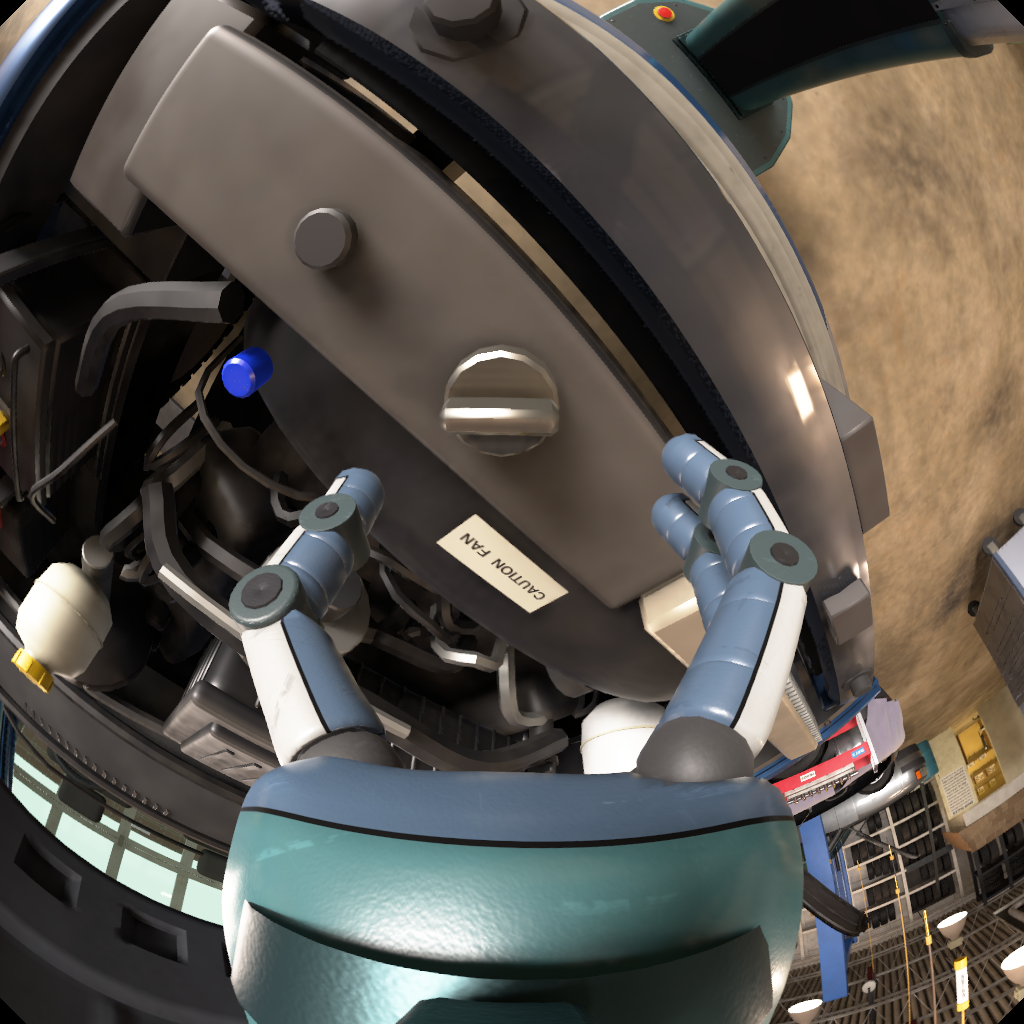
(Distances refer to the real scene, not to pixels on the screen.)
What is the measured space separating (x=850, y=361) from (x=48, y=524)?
6.982 feet

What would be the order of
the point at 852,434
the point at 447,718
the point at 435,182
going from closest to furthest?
the point at 435,182 → the point at 852,434 → the point at 447,718

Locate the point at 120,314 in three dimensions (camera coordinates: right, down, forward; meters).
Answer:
(-0.242, -0.122, 0.163)

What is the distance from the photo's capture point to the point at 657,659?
344 mm

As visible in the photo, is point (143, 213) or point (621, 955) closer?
point (621, 955)

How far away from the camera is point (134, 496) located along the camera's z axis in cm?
79.8

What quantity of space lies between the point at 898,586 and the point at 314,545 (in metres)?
3.044

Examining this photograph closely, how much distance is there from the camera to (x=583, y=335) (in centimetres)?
17.8

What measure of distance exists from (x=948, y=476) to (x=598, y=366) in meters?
2.485

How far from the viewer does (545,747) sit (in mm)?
505

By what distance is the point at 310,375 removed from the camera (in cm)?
24.5

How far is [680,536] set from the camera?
0.356ft

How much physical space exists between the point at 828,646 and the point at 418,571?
39.2cm

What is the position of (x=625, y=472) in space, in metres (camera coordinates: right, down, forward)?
(0.060, -0.021, 0.218)

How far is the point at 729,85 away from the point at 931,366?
1.401 m

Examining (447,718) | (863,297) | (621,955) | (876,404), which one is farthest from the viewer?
(876,404)

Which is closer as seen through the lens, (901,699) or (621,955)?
(621,955)

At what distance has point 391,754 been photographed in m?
0.056

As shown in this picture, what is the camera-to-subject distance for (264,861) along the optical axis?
2.8cm

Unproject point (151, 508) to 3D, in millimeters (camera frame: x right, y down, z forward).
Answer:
(-341, -3, 302)

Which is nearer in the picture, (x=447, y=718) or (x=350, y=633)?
(x=350, y=633)

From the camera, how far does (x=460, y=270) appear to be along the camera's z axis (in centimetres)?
15.8

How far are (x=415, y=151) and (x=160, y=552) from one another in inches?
21.30
